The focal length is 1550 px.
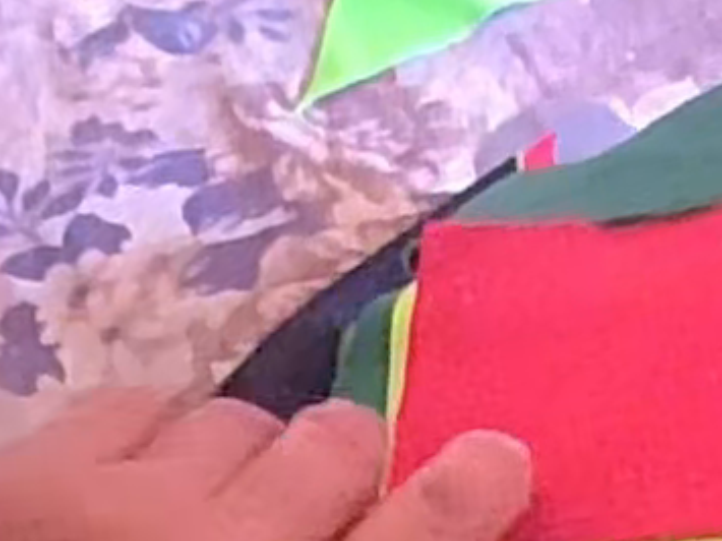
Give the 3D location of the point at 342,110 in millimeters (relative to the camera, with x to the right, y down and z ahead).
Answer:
(-10, -88, 862)

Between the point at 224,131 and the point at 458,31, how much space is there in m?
0.153

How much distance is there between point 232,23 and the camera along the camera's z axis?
3.002ft

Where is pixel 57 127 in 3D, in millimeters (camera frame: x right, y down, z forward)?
(-163, -77, 861)

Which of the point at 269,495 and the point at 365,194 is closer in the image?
the point at 269,495

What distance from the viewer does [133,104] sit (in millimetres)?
871

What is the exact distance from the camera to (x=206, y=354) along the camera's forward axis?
757 millimetres

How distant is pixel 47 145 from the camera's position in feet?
2.793

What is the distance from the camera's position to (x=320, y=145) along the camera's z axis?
838 millimetres

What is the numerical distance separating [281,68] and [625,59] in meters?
0.193

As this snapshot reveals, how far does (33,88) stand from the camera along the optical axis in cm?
88.8

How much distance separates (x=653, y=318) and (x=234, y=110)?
0.548 meters

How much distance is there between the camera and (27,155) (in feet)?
2.780

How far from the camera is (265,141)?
33.07 inches

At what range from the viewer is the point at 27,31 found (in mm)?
924

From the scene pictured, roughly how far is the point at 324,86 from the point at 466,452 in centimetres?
61.5

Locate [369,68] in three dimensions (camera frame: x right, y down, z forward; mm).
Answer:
(5, -114, 885)

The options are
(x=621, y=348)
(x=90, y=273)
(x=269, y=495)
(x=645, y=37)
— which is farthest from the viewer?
(x=645, y=37)

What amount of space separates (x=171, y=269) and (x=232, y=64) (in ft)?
0.516

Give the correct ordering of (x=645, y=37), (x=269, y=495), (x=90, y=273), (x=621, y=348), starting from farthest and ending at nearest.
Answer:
(x=645, y=37) > (x=90, y=273) > (x=621, y=348) > (x=269, y=495)

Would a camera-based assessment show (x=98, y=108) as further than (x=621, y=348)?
Yes

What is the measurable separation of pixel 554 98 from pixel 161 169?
21.6 centimetres
